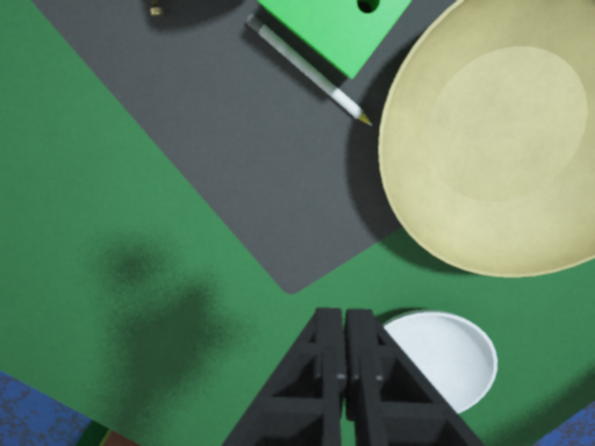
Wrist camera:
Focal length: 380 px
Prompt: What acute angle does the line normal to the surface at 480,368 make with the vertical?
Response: 59°.

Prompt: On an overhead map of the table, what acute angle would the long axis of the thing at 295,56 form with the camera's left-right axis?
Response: 39°.

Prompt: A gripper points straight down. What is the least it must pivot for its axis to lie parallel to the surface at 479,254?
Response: 30°.

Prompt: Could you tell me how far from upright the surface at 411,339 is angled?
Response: 90°.

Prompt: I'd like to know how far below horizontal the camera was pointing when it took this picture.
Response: 68°.

